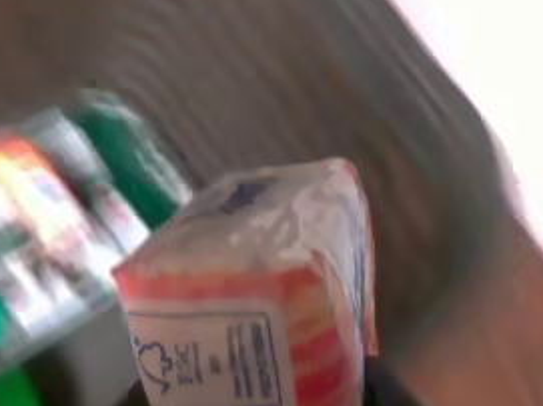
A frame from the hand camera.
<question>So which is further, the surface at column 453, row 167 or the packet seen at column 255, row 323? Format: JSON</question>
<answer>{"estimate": "surface at column 453, row 167"}</answer>
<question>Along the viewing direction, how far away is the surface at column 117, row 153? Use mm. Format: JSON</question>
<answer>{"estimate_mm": 502}</answer>
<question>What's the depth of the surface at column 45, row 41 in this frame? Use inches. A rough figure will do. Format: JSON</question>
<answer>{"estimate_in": 18}</answer>
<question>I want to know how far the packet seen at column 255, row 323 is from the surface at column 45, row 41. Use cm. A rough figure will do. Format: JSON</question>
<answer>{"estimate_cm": 44}</answer>
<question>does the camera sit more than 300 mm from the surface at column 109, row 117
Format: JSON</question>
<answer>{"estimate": true}</answer>
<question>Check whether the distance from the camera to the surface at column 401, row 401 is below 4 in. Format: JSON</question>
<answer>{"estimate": true}</answer>
